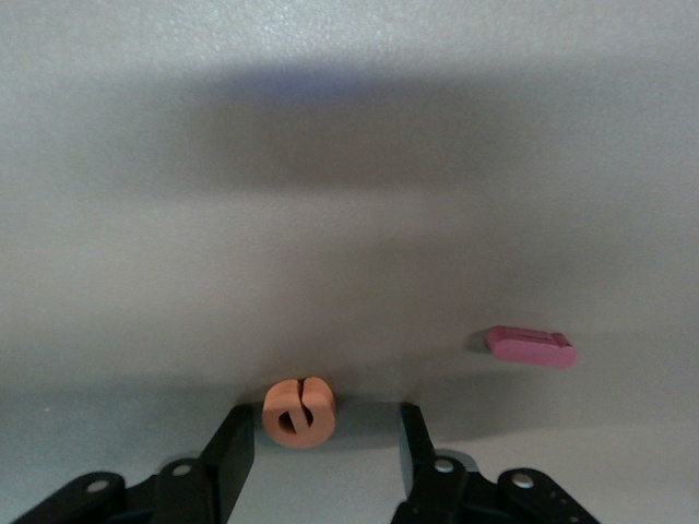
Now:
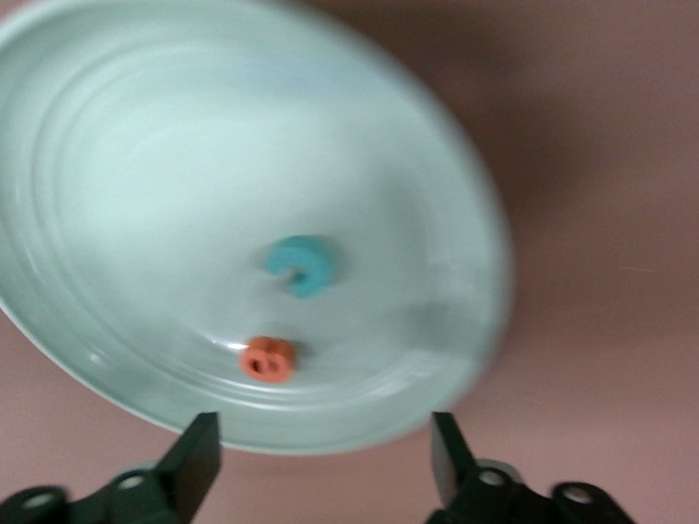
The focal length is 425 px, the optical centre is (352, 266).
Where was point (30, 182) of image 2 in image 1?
out of view
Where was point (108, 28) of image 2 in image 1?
out of view
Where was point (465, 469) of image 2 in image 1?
on the gripper
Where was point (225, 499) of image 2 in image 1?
out of view
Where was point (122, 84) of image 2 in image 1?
out of view
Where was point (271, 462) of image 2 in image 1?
out of view
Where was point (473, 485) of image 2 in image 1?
on the gripper
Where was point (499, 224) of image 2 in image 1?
out of view
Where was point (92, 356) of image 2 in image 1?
out of view
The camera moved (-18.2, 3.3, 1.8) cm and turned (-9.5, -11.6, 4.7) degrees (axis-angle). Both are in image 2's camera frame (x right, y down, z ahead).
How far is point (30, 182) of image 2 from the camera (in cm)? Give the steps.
In image 1: out of view, so can't triangulate
Depth: about 15.3 cm
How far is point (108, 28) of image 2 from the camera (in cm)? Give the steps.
In image 1: out of view, so can't triangulate
Depth: about 11.8 cm
